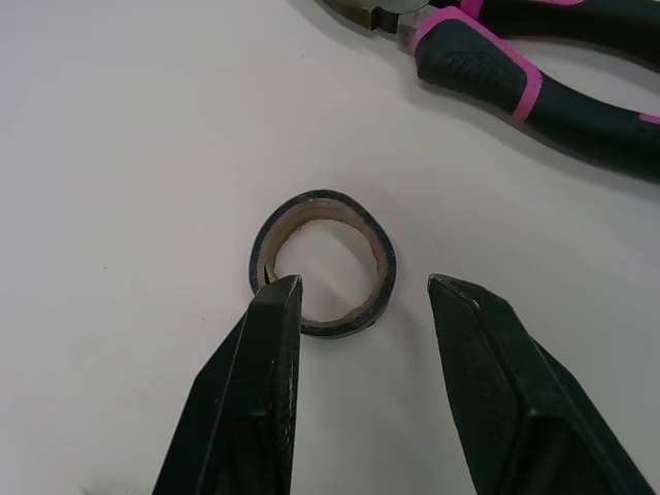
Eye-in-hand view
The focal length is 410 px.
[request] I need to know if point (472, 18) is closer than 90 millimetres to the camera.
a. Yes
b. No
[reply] b
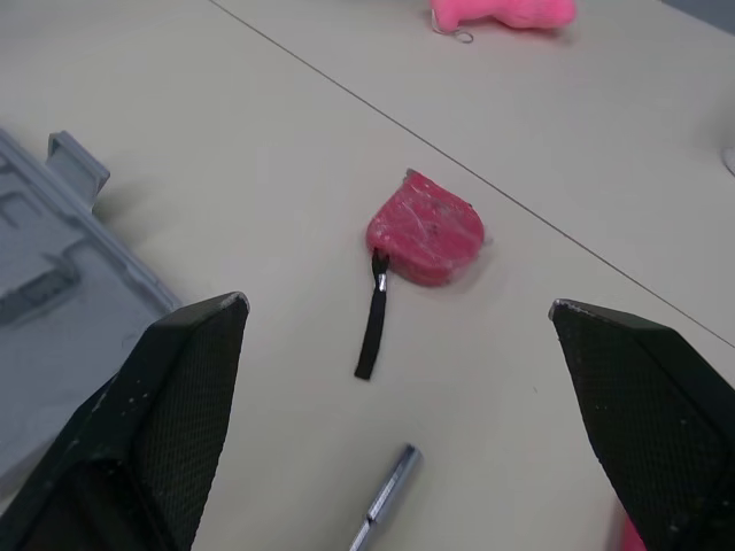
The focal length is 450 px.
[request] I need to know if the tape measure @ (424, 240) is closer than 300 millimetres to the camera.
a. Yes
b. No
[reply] a
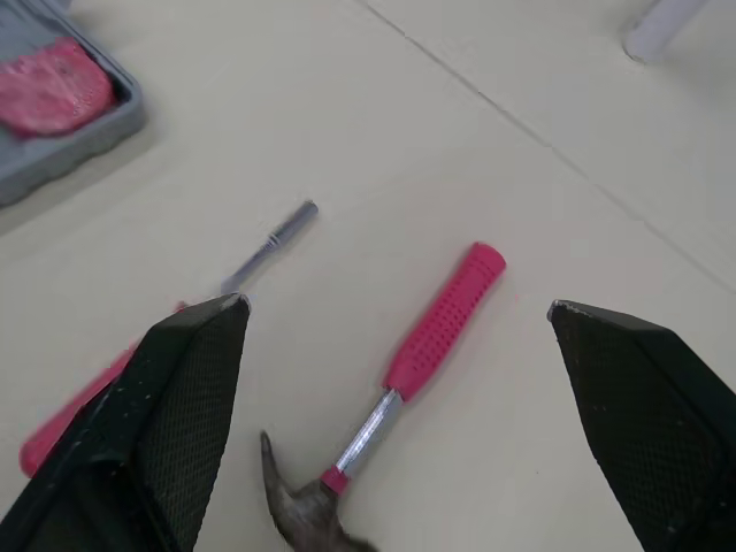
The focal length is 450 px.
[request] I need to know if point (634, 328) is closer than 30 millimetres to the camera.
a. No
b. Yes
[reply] a
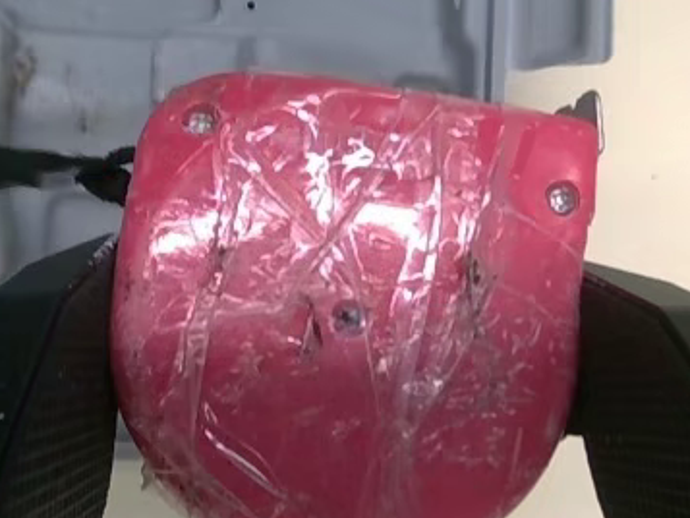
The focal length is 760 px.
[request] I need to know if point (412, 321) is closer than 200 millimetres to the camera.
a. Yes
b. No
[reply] a
